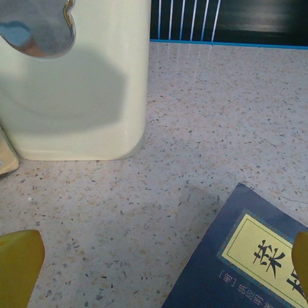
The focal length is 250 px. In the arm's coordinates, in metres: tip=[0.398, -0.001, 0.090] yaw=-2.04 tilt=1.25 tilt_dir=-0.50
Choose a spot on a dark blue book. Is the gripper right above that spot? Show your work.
Dark blue book: at (259, 257)
Going straight down, the gripper lands at: (156, 301)
Error right in the image ≈ 0.059 m
Error up in the image ≈ 0.019 m
Image right, in the arm's axes = (cos(yaw), sin(yaw)) = (cos(-2.04), sin(-2.04)) = (-0.452, -0.892)
Image up, in the arm's axes = (-sin(yaw), cos(yaw)) = (0.892, -0.452)
Move = error right × image right + error up × image up = 0.059 × (-0.452, -0.892) + 0.019 × (0.892, -0.452) = (-0.010, -0.061) m
Goal = tip + move = (0.398, -0.001) + (-0.010, -0.061) = (0.388, -0.062) m
Distance to move = √((-0.010)² + (-0.061)²) = 0.062 m
Lined up (within 0.02 m)? 0.062 ≥ 0.02, so no
